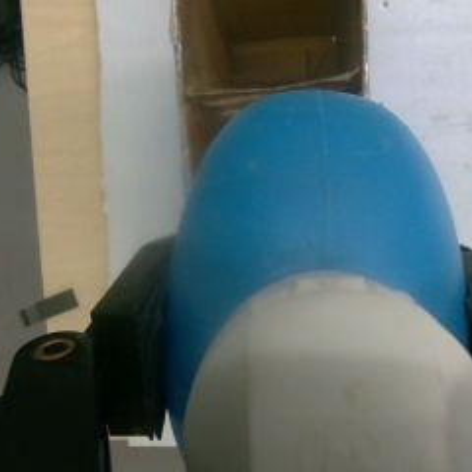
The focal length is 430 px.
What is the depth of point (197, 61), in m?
0.27
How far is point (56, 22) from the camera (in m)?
0.44
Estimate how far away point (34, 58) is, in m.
0.45
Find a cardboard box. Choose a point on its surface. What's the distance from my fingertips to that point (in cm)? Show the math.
Where the fingertips would meet: at (296, 264), depth ≈ 11.4 cm
Cardboard box: at (260, 48), depth ≈ 39.5 cm
Ahead = object depth - fingertip depth = 39.5 - 11.4 = 28.1 cm
Right of the fingertips ≈ -0.9 cm
Down from the fingertips ≈ -18.2 cm
Distance = √(ahead² + right² + down²) = √(28.1² + (-0.9)² + (-18.2)²) = 33.5 cm
